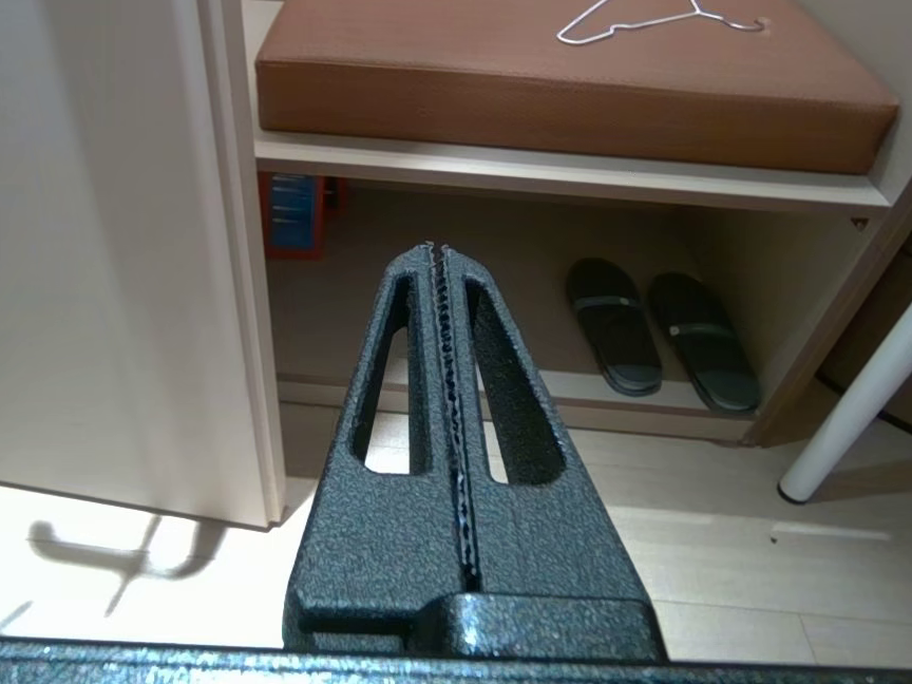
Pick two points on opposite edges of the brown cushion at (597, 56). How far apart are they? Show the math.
Real size ≈ 65.6 cm
Edges: (269, 31), (876, 78)
Size in pixels = √((876 - 269)² + (78 - 31)²) = 609 px
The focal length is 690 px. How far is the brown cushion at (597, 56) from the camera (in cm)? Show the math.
Depth = focal length · real size / size in pixels = 690 · 65.6 / 609 = 74.3 cm
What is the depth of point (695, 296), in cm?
106.9
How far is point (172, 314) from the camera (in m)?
0.65
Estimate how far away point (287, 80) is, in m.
0.74
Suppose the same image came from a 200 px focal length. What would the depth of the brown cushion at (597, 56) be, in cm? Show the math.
Depth = focal length · real size / size in pixels = 200 · 65.6 / 609 = 21.5 cm
